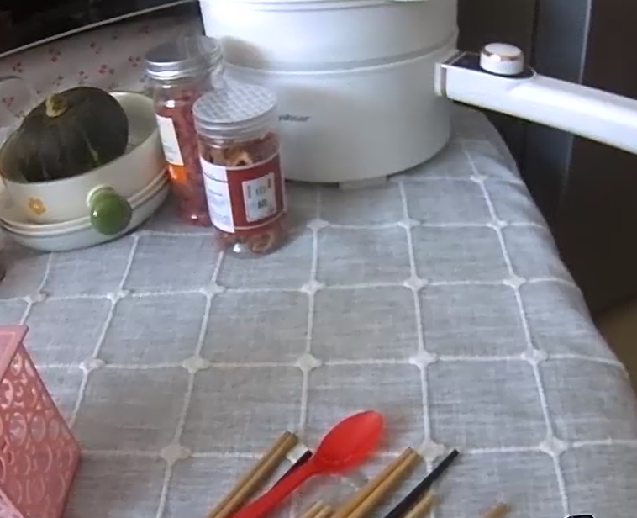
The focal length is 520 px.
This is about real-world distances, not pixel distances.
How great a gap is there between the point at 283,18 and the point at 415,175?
19.2cm

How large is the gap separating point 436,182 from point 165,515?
0.367 meters

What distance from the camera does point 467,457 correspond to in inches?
12.85

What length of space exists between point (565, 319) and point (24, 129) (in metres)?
0.455

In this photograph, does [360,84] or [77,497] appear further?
[360,84]

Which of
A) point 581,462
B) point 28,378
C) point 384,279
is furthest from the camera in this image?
point 384,279

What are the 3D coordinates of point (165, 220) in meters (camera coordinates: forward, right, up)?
(0.526, -0.131, 0.035)

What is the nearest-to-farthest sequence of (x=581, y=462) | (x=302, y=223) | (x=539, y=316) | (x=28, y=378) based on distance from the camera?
(x=28, y=378), (x=581, y=462), (x=539, y=316), (x=302, y=223)

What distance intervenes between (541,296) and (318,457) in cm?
20.3

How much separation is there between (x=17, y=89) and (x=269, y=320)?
416 millimetres

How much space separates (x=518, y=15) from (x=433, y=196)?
0.789 feet

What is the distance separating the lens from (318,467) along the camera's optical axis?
1.052 feet

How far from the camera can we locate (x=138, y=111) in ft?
1.736

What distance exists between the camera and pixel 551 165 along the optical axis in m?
0.632

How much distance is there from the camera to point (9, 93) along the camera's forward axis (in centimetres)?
59.2

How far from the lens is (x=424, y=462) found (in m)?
0.325

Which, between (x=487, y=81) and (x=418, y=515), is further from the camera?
(x=487, y=81)

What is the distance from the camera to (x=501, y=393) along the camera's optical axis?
1.183 feet

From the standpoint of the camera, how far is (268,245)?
0.484 metres

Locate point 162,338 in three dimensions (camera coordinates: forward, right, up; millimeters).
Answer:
(418, -108, -53)

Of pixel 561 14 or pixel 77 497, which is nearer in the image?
pixel 77 497

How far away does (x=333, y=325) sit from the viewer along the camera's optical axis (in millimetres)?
418

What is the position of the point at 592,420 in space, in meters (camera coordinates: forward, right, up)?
(0.336, 0.164, -0.093)
